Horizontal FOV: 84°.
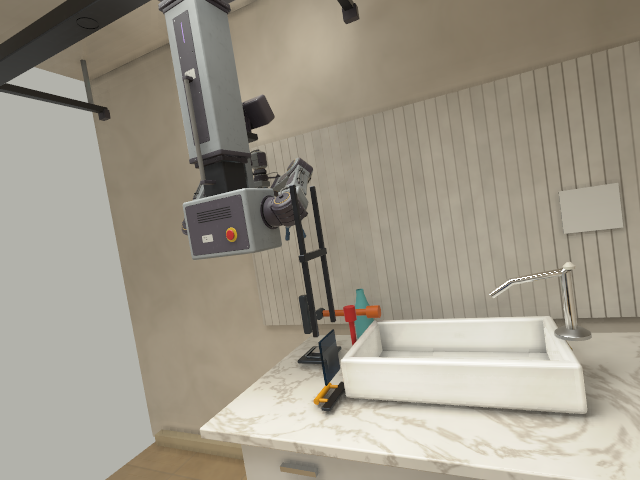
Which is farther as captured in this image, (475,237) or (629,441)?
(475,237)

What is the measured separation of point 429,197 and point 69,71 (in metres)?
2.559

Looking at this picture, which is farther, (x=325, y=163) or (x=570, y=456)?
(x=325, y=163)

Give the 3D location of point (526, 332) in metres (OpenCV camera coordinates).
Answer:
(0.717, 0.321, 1.230)

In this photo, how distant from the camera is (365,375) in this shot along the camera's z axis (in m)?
1.093

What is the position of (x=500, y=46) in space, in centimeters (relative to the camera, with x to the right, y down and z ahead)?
(79.1, -84.8, 155.3)

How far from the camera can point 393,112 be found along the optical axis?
1.738 meters

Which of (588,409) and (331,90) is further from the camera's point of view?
(331,90)

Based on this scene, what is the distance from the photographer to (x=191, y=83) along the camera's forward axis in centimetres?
116.4

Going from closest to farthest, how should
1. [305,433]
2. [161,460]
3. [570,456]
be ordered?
1. [570,456]
2. [305,433]
3. [161,460]

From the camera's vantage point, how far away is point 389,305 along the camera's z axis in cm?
185.4

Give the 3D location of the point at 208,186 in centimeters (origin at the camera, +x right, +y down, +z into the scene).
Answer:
(-38.2, -18.3, 121.5)

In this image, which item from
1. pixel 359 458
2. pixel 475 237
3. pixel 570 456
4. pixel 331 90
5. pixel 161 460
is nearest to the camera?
pixel 570 456

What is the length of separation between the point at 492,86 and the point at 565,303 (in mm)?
1011

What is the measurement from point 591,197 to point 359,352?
3.770 feet

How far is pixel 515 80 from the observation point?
1.519 metres

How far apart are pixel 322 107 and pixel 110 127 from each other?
5.532ft

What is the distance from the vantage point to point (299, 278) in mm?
2054

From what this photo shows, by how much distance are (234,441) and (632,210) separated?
169.5cm

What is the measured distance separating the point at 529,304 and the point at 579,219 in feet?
1.367

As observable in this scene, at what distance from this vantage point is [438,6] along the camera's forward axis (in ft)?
5.359

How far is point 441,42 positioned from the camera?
1.645 meters

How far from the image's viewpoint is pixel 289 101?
198.8 centimetres
